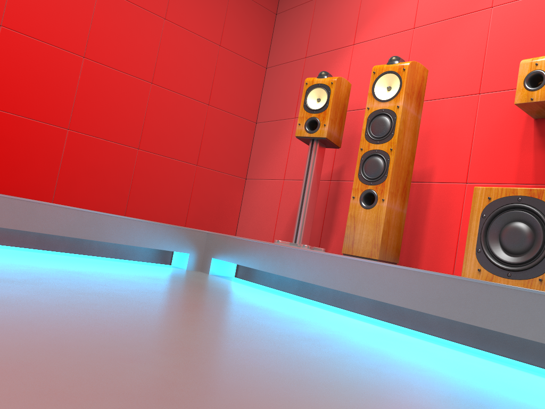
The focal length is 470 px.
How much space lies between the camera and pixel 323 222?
130 inches

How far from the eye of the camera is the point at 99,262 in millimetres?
2389

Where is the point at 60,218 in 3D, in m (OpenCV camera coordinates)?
(-1.06, 0.07, 2.37)

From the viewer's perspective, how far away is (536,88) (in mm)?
2125

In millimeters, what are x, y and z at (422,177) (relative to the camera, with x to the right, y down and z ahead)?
(877, -160, 2754)

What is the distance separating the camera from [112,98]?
10.8 ft

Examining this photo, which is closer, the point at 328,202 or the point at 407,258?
the point at 407,258

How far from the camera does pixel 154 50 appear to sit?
349 centimetres

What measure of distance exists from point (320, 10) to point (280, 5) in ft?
1.88

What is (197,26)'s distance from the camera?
3.71 meters

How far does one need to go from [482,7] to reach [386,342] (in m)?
2.09

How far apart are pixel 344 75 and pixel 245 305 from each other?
218 cm

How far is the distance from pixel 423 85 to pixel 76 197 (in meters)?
2.30

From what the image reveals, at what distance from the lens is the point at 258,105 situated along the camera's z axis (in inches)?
162

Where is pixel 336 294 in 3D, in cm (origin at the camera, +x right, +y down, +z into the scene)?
(31, 44, 232)

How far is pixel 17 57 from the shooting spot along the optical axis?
2.92 m

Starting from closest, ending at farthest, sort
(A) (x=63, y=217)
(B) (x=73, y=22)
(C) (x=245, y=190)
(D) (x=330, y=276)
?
(D) (x=330, y=276)
(A) (x=63, y=217)
(B) (x=73, y=22)
(C) (x=245, y=190)

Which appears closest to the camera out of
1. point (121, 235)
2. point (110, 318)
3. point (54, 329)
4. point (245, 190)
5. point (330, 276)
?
point (54, 329)

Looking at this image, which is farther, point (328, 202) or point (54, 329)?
point (328, 202)

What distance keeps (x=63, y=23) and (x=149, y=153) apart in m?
1.01

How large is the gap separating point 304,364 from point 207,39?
3243 millimetres

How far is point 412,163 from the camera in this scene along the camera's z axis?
2.44m

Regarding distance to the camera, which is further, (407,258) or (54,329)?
(407,258)
